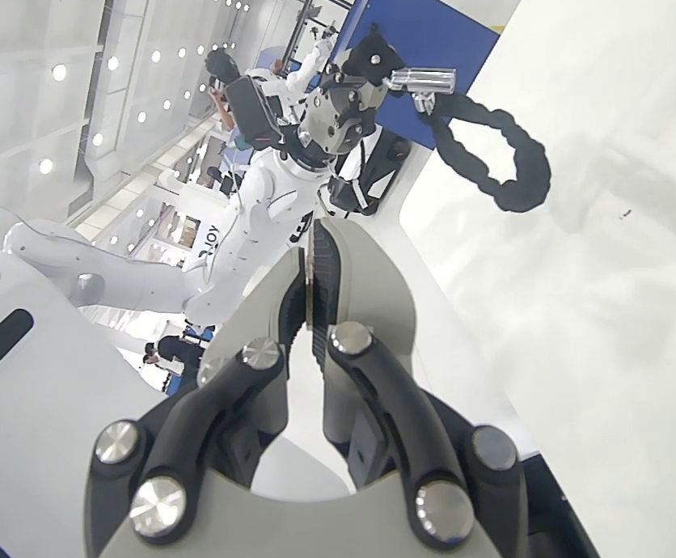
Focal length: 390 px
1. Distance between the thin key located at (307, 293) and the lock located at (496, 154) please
570 mm.
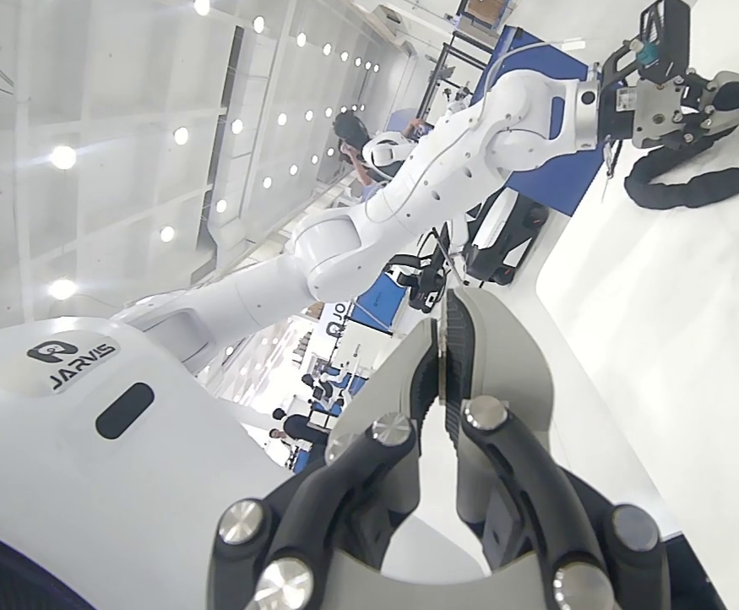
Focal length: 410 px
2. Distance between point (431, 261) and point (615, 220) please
2350 mm.
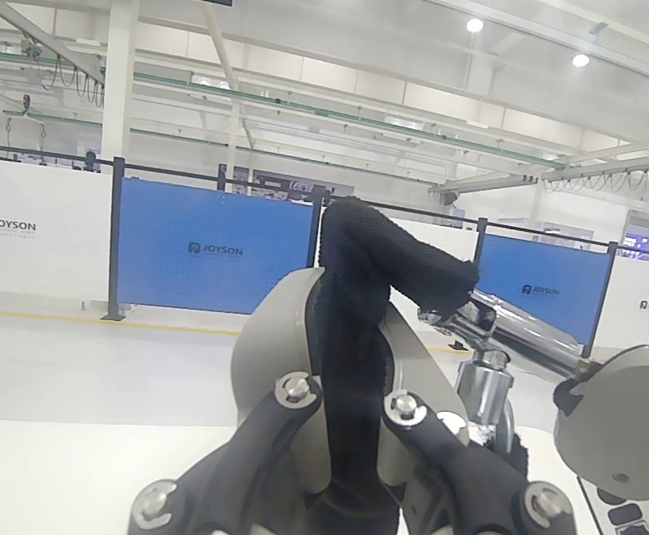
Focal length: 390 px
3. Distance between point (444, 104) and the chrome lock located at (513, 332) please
6332 mm.
